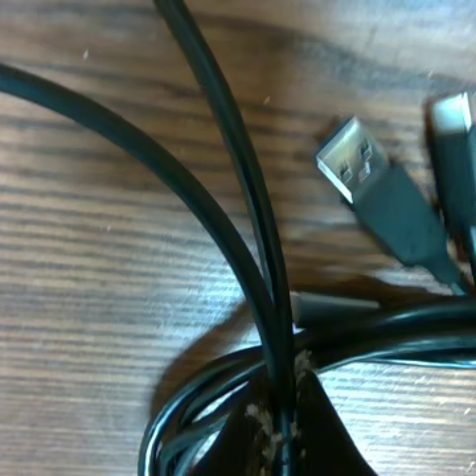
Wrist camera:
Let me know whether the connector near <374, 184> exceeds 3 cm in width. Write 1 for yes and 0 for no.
0

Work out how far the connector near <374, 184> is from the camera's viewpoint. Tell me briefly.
From the lens, the connector near <374, 184> is about 9.4 cm away.

